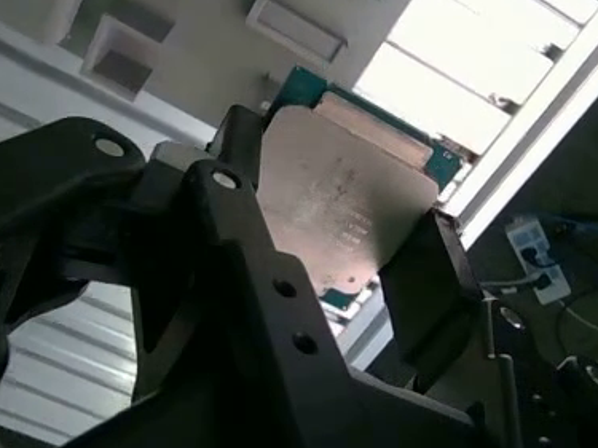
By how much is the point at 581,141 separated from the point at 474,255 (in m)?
0.342

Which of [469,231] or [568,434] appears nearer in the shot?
[568,434]

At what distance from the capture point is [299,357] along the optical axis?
2.93 inches

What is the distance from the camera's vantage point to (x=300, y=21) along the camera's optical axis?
0.346 meters

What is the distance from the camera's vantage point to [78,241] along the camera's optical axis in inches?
3.88

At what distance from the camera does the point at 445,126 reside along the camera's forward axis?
0.396 m

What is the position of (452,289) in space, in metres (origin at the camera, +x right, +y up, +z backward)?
(0.031, -0.013, -0.129)

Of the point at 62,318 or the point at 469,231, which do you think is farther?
the point at 62,318

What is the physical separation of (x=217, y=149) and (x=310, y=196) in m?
0.026

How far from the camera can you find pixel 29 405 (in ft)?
1.775

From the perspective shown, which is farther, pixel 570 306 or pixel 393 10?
pixel 570 306

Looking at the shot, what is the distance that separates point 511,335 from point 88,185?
75 mm

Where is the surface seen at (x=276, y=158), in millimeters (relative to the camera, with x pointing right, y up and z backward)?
(-5, 14, -138)

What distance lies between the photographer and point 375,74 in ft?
1.235

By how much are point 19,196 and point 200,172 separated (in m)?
0.031

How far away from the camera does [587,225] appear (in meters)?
1.311

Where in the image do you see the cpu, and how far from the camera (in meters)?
(345, 196), 0.144 meters

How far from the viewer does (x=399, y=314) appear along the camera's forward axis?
0.142 m
